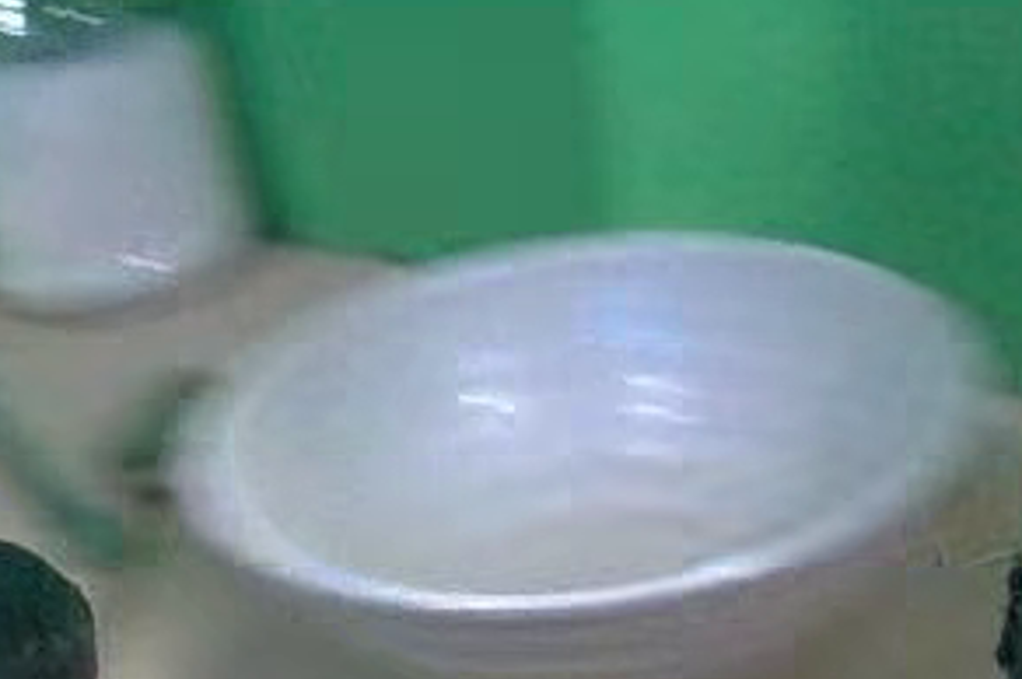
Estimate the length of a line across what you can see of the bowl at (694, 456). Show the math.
Real size ≈ 14.4 cm
Edge pixels: (215, 548), (982, 402)
Apparent size = √((982 - 215)² + (548 - 402)²) = 781 px
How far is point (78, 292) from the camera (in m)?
0.521
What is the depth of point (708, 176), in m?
0.407
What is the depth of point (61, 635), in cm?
9.5
